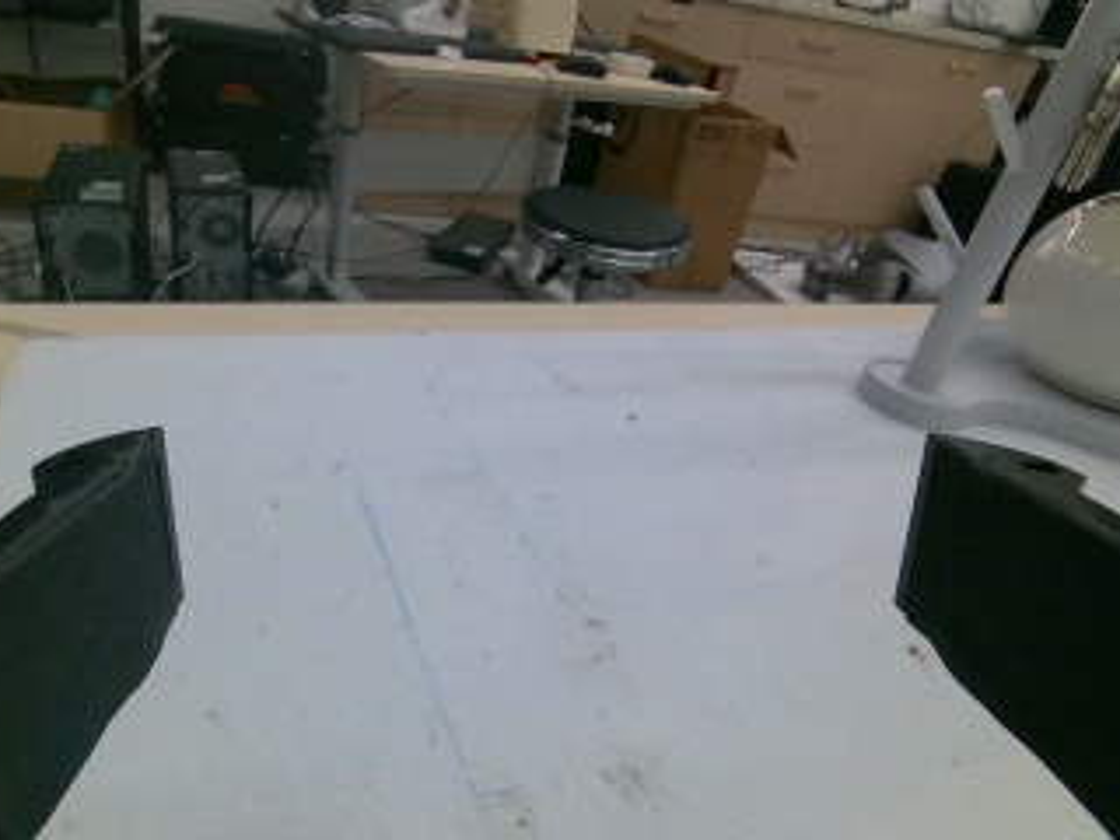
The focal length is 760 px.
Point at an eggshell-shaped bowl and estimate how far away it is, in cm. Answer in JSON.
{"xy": [1104, 299], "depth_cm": 40.5}
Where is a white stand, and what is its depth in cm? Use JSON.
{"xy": [901, 393], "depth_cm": 41.2}
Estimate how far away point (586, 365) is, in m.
0.41
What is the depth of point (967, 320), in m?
0.40
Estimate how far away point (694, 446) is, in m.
0.36
